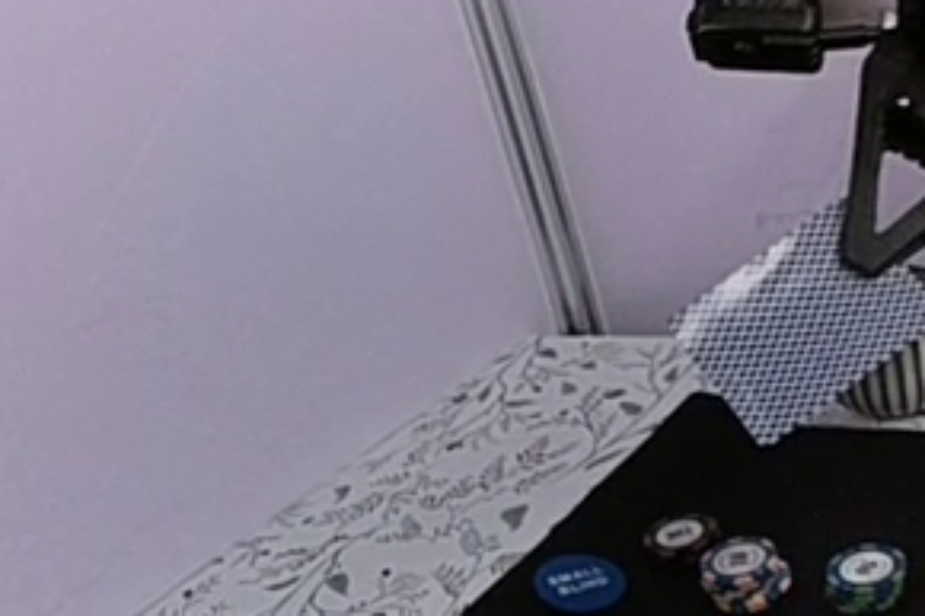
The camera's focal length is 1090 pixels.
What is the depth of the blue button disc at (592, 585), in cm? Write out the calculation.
Actual span ≈ 4.7 cm
Edge pixels: (537, 585), (626, 585)
Span in pixels = 626 - 537 = 89 px
Distance = focal length · actual span / span in pixels = 1090 · 4.7 / 89 = 57.6 cm
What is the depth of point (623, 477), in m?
0.66
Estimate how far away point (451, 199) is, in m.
0.91
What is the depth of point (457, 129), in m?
0.90
